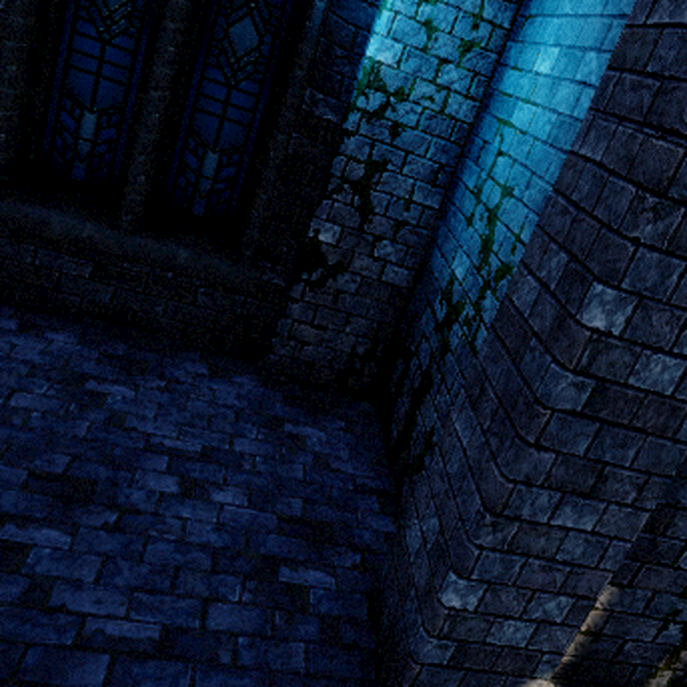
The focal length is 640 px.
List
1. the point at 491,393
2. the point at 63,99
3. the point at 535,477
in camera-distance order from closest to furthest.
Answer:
the point at 535,477
the point at 491,393
the point at 63,99

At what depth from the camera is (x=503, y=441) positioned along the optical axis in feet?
9.18

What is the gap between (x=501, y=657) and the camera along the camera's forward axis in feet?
10.6

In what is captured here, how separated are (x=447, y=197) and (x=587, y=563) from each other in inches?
131

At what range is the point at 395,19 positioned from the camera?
4552mm

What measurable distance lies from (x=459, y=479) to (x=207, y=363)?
3176 mm

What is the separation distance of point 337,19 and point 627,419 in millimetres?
3770

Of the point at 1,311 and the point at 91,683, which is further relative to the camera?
the point at 1,311

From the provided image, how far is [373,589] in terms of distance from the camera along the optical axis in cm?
397

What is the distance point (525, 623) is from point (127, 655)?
1.90 metres

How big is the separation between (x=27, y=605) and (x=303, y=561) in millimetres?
1477

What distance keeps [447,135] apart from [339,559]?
324 centimetres

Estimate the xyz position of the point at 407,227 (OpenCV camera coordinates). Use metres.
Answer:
(0.56, -0.99, 5.30)

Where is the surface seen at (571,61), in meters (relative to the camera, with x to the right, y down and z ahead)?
(1.41, -1.74, 3.71)

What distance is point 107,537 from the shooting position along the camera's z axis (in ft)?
12.5

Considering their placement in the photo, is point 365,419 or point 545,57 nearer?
point 545,57

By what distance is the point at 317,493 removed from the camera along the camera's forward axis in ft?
15.4

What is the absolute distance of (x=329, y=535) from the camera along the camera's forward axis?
14.3 feet

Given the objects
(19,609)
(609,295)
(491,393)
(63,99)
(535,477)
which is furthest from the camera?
(63,99)

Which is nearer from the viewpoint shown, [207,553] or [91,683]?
[91,683]

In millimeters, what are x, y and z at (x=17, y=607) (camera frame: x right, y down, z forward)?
(-1523, 1237, 3314)

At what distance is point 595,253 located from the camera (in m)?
2.41

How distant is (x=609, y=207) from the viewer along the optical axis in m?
2.39
